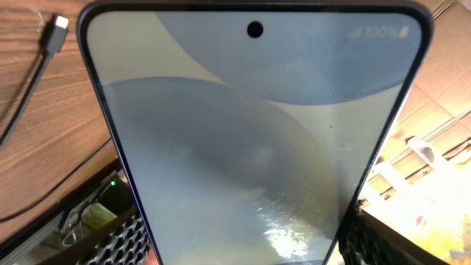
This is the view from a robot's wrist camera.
Query: Lateral offset, tool tip to the phone at (252, 90)?
Result: 5 mm right
Query: The phone at (252, 90) relative to the end effector axis, up/down, as seen from the wrist camera?
Result: 55 mm up
